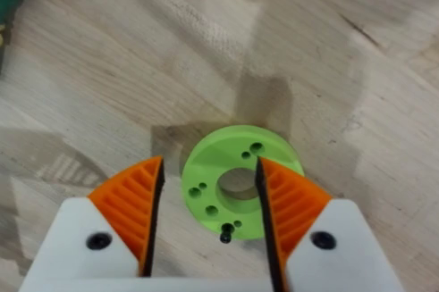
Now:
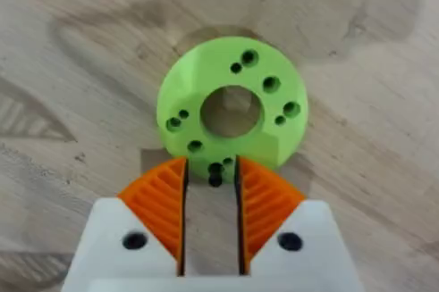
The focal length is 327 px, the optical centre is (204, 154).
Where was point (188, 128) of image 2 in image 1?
[206, 196]
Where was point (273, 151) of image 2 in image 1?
hidden
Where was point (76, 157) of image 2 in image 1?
hidden
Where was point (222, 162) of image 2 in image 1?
[233, 223]
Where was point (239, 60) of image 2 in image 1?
[248, 149]
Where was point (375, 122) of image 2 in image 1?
[370, 198]
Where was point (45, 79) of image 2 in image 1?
[97, 145]
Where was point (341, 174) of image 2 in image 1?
hidden
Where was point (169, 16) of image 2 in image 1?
[195, 106]
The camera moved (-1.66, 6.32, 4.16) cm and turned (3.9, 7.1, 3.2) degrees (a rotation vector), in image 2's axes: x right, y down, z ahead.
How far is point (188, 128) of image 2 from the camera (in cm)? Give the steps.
Same point in image 1: (206, 196)
Lens distortion: small
With the camera's turn undone = (206, 196) rotated by (-3.9, -7.1, -3.2) degrees = (168, 220)
Shift in y = 220 - 128 = 92 px
Pixels from centre = 220 - 154 = 66 px
Depth = (focal length * move down - pixels from centre * move ahead) / shift = (327 * 6.32 - 66 * 4.16) / 92 = (2066.64 - 274.56) / 92 = 1792.08 / 92 = 19.5 cm
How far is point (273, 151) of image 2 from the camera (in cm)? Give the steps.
Same point in image 1: hidden, so can't triangulate
Depth by eye ≈ 19.9 cm
